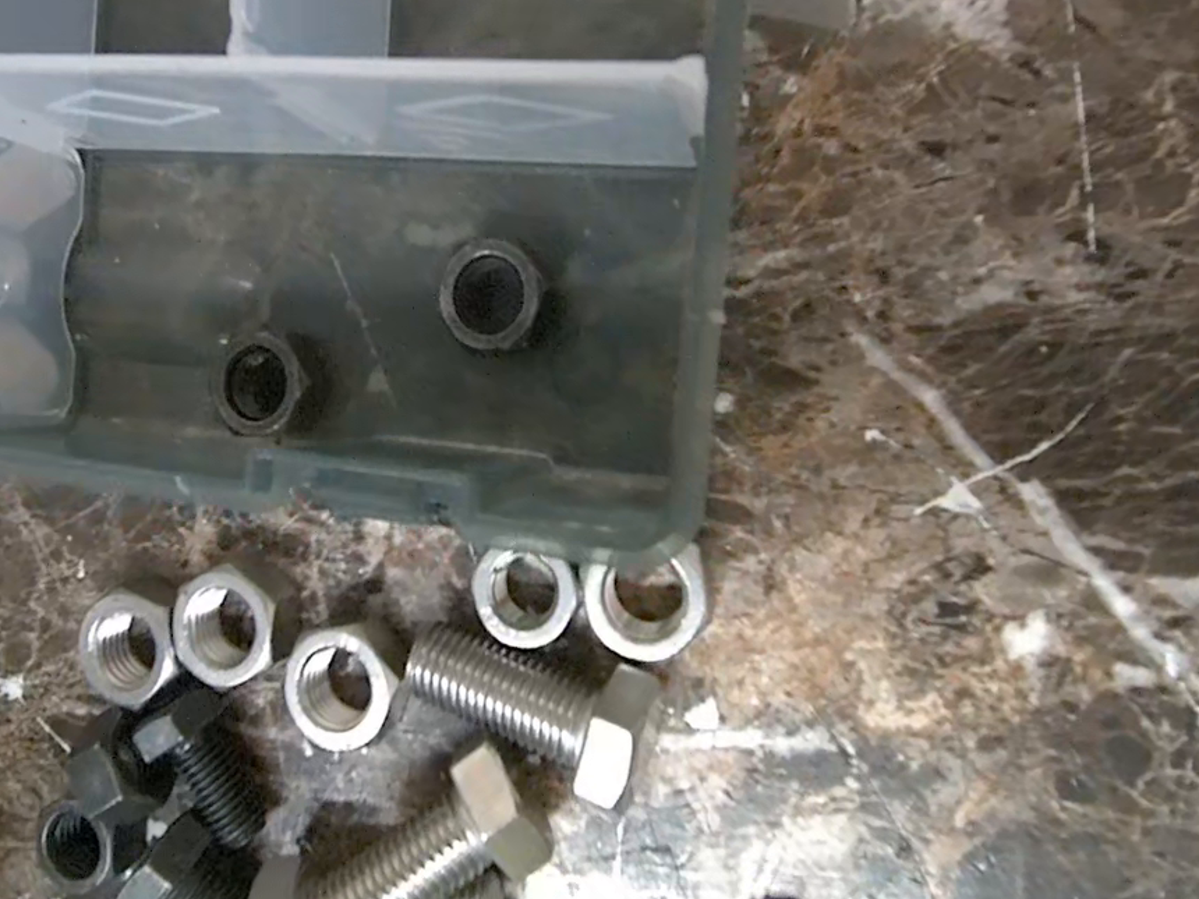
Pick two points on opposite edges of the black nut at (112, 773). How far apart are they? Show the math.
Real size ≈ 2.2 cm
Opposite edges: (83, 732), (144, 819)
Apparent size = √((144 - 83)² + (819 - 732)²) = 106 px
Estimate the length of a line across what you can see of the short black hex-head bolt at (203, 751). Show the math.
Real size ≈ 3.3 cm
Opposite edges: (164, 708), (264, 820)
Apparent size = √((264 - 164)² + (820 - 708)²) = 150 px
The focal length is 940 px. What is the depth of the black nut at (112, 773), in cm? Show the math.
Distance = focal length × real size / apparent size = 940 × 2.2 / 106 = 19.5 cm
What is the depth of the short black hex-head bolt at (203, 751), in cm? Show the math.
Distance = focal length × real size / apparent size = 940 × 3.3 / 150 = 20.7 cm
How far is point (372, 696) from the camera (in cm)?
19.1
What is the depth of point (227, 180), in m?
0.21
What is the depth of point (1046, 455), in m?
0.17
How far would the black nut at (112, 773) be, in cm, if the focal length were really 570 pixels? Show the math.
Distance = focal length × real size / apparent size = 570 × 2.2 / 106 = 11.8 cm
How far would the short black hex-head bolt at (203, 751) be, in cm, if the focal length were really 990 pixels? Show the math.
Distance = focal length × real size / apparent size = 990 × 3.3 / 150 = 21.8 cm
